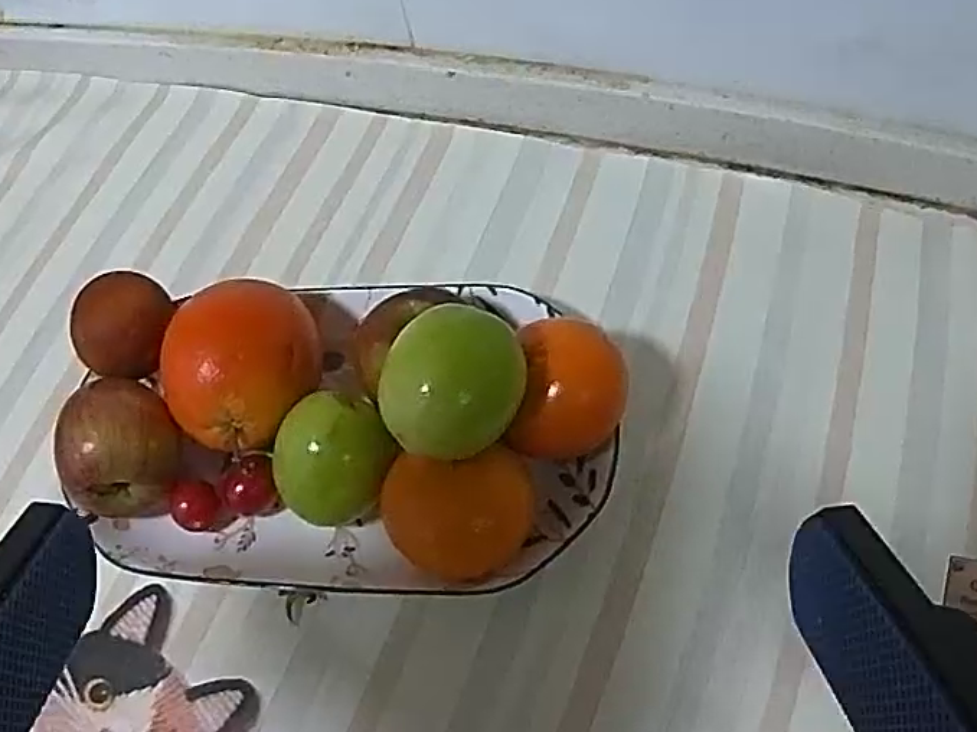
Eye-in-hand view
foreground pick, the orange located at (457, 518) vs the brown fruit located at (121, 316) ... The orange.
